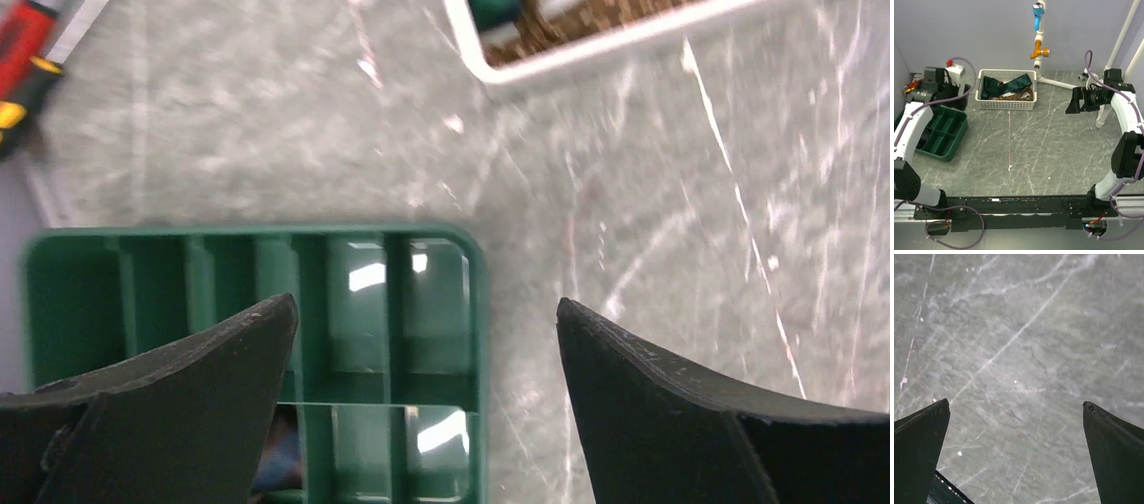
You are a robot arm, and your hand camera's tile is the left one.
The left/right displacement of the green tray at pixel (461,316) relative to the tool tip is 2.0 cm right.
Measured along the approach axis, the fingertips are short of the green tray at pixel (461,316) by 10.8 cm.
